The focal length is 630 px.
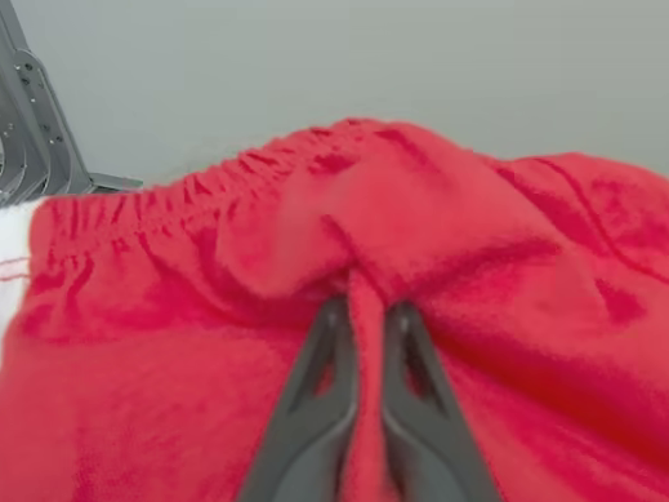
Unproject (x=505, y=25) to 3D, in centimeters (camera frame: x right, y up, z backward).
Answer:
(13.3, 17.5, -49.7)

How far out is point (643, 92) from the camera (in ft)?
1.630

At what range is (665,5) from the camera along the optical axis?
44.2 centimetres

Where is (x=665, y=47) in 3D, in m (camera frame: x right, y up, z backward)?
(0.244, 0.150, -0.464)

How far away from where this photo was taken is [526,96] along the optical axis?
1.748 ft

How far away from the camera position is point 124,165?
784mm

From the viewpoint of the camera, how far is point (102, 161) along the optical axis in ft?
2.605

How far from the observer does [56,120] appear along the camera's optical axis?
0.765 meters

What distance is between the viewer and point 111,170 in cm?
79.9

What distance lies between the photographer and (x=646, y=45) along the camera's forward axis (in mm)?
469

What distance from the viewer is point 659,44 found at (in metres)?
0.464
